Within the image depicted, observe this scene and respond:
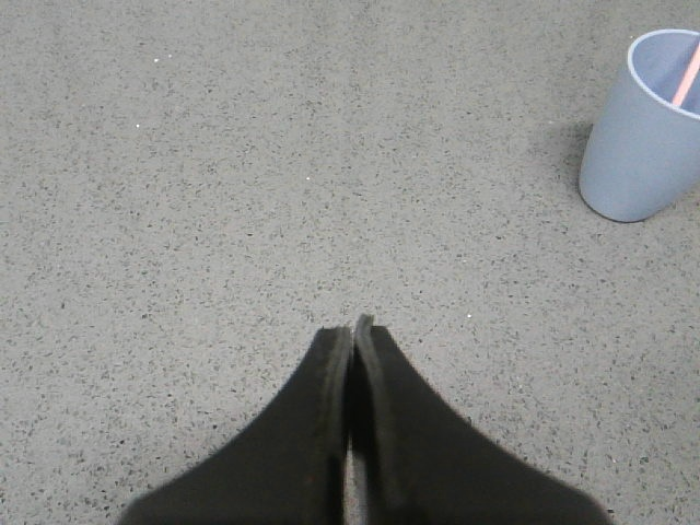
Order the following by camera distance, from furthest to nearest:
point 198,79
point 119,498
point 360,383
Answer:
point 198,79 → point 119,498 → point 360,383

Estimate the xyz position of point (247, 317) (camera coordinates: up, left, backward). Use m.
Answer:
(-0.047, 0.061, -0.315)

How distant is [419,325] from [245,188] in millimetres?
151

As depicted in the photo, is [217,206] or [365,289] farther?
[217,206]

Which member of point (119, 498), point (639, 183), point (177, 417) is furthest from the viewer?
point (639, 183)

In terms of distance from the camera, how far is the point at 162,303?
318 millimetres

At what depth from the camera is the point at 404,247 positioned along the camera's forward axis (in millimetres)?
347

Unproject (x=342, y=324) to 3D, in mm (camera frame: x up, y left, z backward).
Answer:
(-51, 5, -316)

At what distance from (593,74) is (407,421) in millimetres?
451

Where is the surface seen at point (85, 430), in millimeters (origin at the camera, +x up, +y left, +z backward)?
(-98, 136, -277)

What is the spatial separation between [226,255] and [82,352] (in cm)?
9.6

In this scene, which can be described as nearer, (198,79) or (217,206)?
(217,206)

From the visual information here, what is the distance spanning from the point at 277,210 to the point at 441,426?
29.2cm

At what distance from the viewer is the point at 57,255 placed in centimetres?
33.4

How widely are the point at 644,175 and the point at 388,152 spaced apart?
166mm

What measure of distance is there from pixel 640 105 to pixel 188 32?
0.35 m

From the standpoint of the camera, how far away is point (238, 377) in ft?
0.97

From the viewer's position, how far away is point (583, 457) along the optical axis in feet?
0.92

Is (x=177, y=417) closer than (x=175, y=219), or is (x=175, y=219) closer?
(x=177, y=417)

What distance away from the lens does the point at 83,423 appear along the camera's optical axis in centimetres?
27.9

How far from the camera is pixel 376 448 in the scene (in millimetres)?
77

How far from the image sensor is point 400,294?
0.33 meters

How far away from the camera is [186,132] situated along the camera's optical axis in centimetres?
39.6
